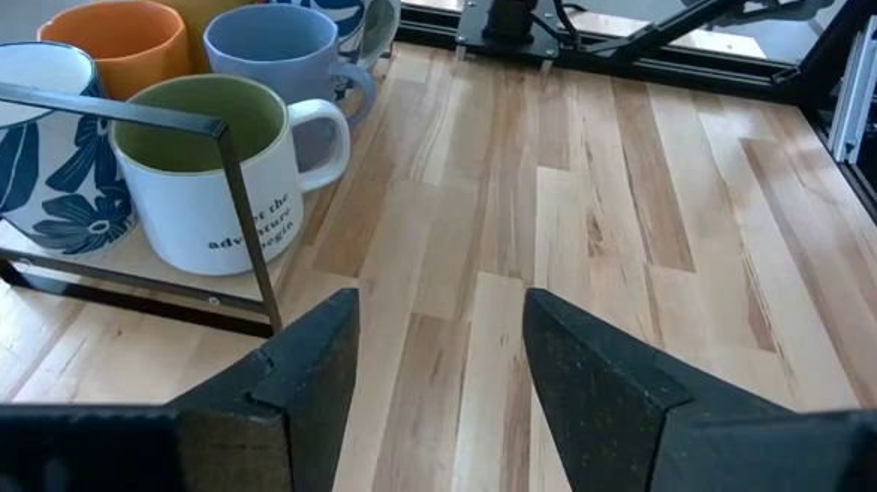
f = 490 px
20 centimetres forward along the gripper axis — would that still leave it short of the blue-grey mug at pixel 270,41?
Yep
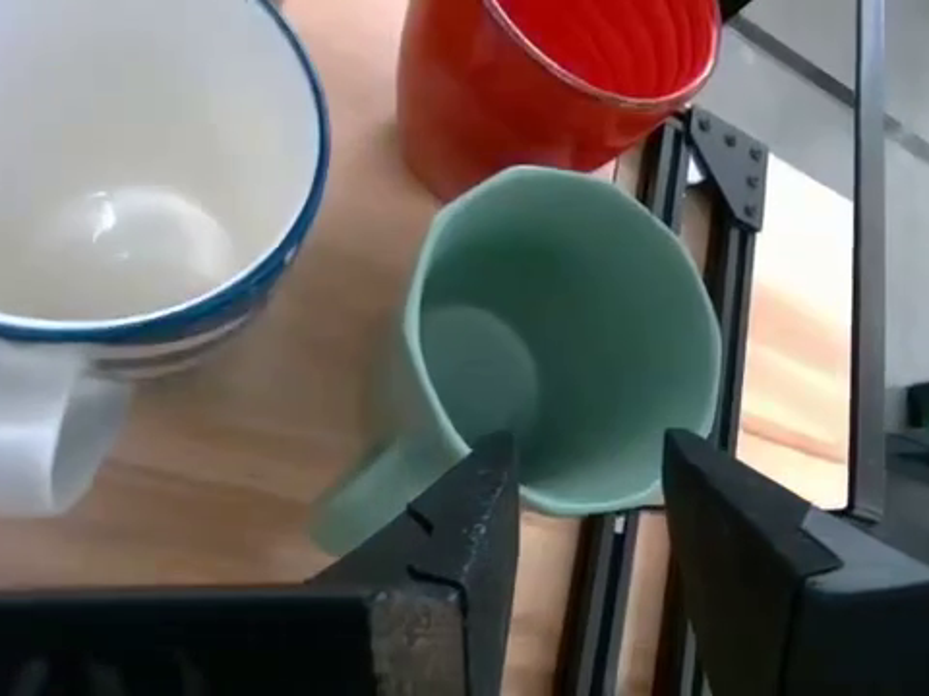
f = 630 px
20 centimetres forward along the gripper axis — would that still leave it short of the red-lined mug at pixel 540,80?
Nope
